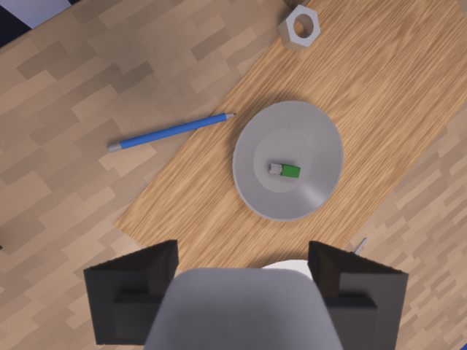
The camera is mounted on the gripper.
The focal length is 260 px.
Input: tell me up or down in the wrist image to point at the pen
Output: Up.
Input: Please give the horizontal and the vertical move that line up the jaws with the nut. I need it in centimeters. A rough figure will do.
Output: 7 cm right, 16 cm up.
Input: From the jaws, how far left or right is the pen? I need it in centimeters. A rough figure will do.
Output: 8 cm left.
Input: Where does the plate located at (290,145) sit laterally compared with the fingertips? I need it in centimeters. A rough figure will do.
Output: 6 cm right.
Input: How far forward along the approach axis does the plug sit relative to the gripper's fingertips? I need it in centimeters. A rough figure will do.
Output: 19 cm.
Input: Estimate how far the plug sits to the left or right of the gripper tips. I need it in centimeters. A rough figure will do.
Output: 5 cm right.
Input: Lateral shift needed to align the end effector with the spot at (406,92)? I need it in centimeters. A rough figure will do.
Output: 23 cm right.
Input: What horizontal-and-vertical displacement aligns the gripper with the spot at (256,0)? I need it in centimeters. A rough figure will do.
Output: 1 cm right, 19 cm up.
